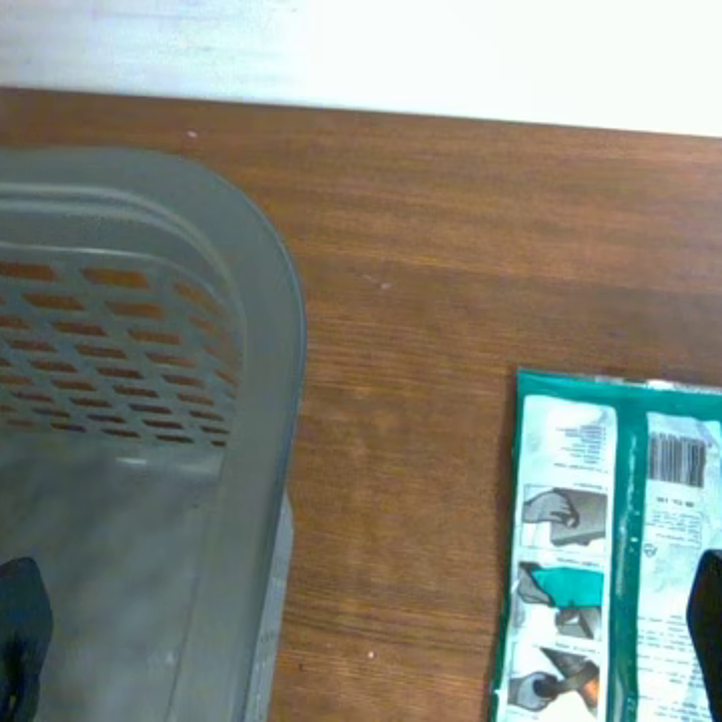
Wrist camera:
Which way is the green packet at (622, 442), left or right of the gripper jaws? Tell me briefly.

Right, as far as I can tell.

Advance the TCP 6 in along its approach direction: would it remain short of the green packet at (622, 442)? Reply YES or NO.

YES

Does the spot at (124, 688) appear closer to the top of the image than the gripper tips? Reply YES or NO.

NO.

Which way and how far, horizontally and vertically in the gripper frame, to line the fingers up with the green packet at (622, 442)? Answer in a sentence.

Move the gripper 6.4 in right and 6.3 in down.

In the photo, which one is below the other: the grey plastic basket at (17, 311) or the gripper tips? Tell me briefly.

In the photo, the gripper tips are below the grey plastic basket at (17, 311).

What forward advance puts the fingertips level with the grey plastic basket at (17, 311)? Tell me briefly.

Roughly 7.0 in ahead of the tips.

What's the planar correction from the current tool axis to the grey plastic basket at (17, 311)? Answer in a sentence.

Go 5.8 in left and 1.0 in down.

